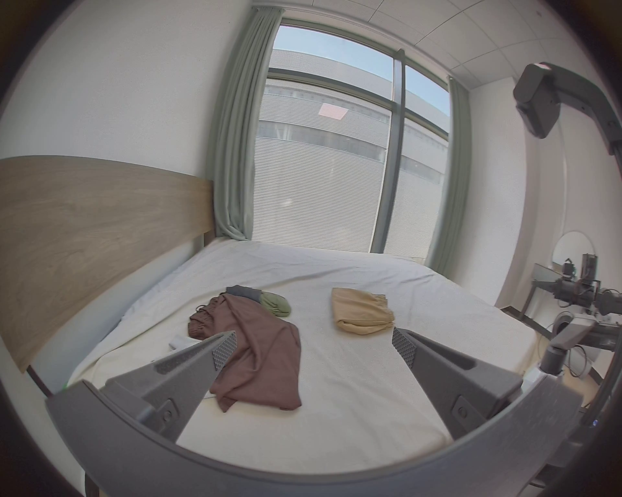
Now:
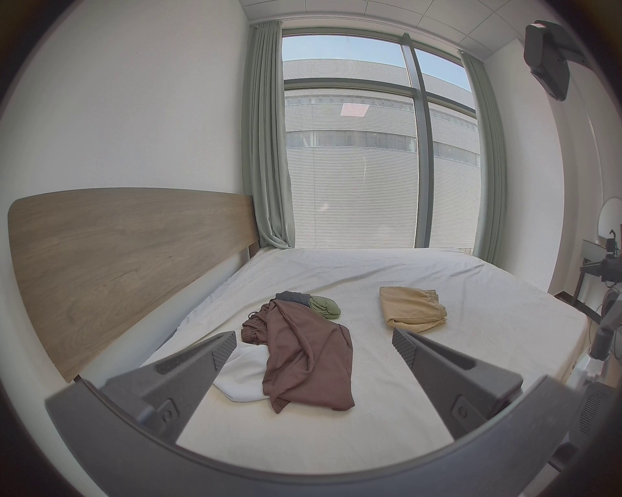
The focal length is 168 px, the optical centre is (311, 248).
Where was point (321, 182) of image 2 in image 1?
[287, 177]
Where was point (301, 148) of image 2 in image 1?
[273, 140]
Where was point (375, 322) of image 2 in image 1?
[325, 322]
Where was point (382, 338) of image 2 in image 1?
[331, 339]
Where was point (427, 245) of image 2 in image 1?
[381, 251]
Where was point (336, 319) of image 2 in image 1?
[286, 317]
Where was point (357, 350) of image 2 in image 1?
[305, 349]
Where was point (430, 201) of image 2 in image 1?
[390, 210]
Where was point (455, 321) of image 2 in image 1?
[402, 326]
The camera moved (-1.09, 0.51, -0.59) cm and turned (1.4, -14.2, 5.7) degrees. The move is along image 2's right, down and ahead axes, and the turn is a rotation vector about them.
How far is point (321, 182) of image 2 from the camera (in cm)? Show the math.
Match in image 1: (287, 177)
Lens distortion: small
Corrected for the turn = (287, 177) rotated by (-1.4, 14.2, -5.7) degrees = (322, 183)
Disparity in x = 322 - 321 = 1 px, too small to triangulate
Estimated depth ≈ 149.2 cm
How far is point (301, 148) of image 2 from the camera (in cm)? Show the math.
Match in image 1: (273, 140)
Lens distortion: too large to triangulate
Estimated depth ≈ 141.7 cm
